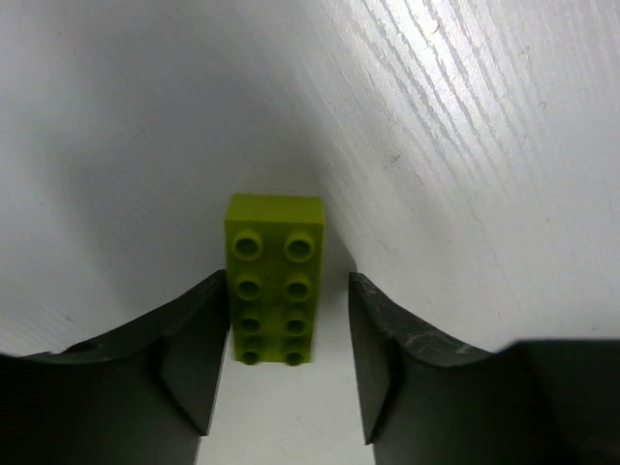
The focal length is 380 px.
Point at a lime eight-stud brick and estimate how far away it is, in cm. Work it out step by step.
Position in the image: (274, 232)
Edge pixels: (227, 278), (319, 282)
Size in the image = sqrt((319 - 227)^2 + (282 - 278)^2) = 92 px
True size ≈ 3.1 cm
Distance = focal length * true size / size in the image = 380 * 3.1 / 92 = 12.8 cm
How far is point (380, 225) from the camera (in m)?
0.14
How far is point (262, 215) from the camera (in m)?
0.12
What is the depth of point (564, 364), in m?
0.03
